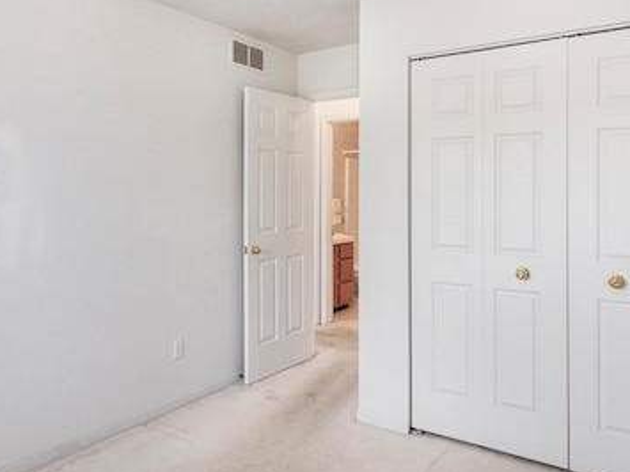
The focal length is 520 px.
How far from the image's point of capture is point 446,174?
2.95 m

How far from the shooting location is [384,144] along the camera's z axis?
3.07 meters

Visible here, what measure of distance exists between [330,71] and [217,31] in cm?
108

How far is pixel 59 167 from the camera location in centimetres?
254

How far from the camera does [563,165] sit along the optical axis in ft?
8.77

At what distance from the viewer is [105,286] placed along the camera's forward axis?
282 cm

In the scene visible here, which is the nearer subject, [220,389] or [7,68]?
[7,68]

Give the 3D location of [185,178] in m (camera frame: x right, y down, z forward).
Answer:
(-0.84, -0.38, 3.31)

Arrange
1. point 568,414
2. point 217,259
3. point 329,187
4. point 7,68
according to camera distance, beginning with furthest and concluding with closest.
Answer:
point 329,187, point 217,259, point 568,414, point 7,68

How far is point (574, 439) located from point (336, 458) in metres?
1.14

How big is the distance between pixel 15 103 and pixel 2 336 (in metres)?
1.10

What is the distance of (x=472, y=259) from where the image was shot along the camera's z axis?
292cm

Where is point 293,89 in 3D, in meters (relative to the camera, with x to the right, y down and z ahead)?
(-0.19, -1.23, 4.33)

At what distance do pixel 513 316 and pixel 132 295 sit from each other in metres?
2.08

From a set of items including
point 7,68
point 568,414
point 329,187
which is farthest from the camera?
point 329,187

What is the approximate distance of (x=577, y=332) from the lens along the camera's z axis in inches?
106

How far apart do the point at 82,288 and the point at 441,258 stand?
195 cm

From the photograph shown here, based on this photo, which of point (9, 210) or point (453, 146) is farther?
point (453, 146)

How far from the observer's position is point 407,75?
2.99 metres

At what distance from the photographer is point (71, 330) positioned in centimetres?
266

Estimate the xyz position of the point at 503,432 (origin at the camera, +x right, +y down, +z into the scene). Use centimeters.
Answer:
(95, 100, 289)

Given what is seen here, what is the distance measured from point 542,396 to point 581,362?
0.85 ft

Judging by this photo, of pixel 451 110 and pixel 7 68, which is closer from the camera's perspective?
pixel 7 68
